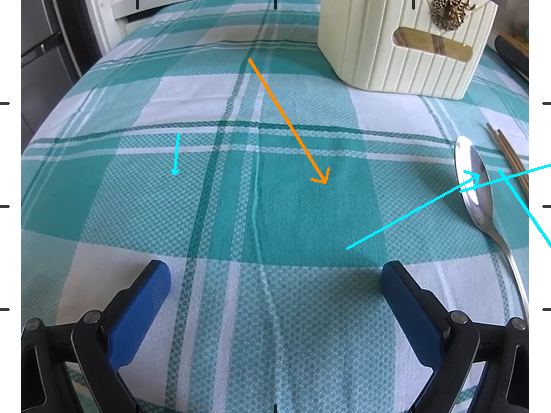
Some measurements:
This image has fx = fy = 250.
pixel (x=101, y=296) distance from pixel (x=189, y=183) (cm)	8.2
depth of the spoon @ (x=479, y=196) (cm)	11.7
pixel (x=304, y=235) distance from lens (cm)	12.2
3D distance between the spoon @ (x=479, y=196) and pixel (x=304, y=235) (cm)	11.5
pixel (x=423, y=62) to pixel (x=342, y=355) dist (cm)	22.6
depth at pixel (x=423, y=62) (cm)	16.4
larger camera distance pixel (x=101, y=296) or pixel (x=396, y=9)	pixel (x=396, y=9)
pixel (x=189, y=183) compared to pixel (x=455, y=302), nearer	pixel (x=455, y=302)
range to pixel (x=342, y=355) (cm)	9.0
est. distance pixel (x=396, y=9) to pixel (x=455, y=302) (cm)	19.6
